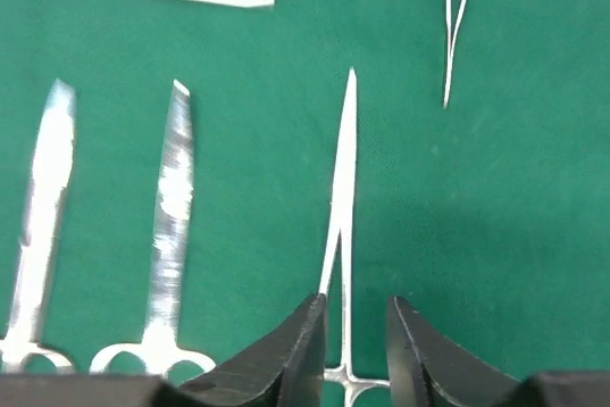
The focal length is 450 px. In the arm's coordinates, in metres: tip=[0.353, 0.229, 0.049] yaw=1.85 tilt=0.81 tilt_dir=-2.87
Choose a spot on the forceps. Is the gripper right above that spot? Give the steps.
Forceps: pixel (345, 197)
Where the gripper would land: (348, 279)
Offset right in the image ≈ 0.000 m
Offset up in the image ≈ 0.035 m
Image right, in the arm's axes = (cos(yaw), sin(yaw)) = (cos(1.85), sin(1.85)) = (-0.276, 0.961)
Image up, in the arm's axes = (-sin(yaw), cos(yaw)) = (-0.961, -0.276)
Move = offset right · image right + offset up · image up = 0.000 · (-0.276, 0.961) + 0.035 · (-0.961, -0.276) = (-0.034, -0.010) m
Target = tip + move = (0.353, 0.229) + (-0.034, -0.010) = (0.319, 0.219) m
Length of the move = √((-0.034)² + (-0.010)²) = 0.035 m
Lined up (within 0.02 m)? 0.035 ≥ 0.02, so no
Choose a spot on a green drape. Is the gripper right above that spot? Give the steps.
Green drape: pixel (563, 255)
Where the gripper would land: (348, 279)
Offset right in the image ≈ 0.095 m
Offset up in the image ≈ 0.010 m
Image right, in the arm's axes = (cos(yaw), sin(yaw)) = (cos(1.85), sin(1.85)) = (-0.276, 0.961)
Image up, in the arm's axes = (-sin(yaw), cos(yaw)) = (-0.961, -0.276)
Move = offset right · image right + offset up · image up = 0.095 · (-0.276, 0.961) + 0.010 · (-0.961, -0.276) = (-0.036, 0.089) m
Target = tip + move = (0.353, 0.229) + (-0.036, 0.089) = (0.317, 0.318) m
Length of the move = √((-0.036)² + 0.089²) = 0.096 m
Lined up (within 0.02 m)? 0.096 ≥ 0.02, so no
